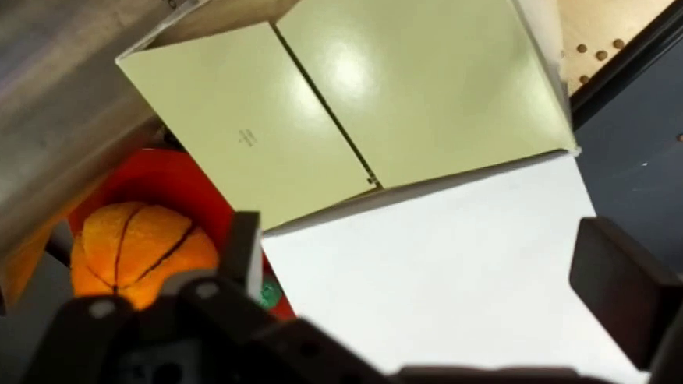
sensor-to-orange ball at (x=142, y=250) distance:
47.8 centimetres
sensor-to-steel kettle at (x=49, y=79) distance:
29.4 centimetres
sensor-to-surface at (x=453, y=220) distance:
24.8 centimetres
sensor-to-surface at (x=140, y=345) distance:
10.6 centimetres
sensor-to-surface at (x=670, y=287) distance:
12.8 centimetres
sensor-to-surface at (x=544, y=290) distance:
25.8 centimetres
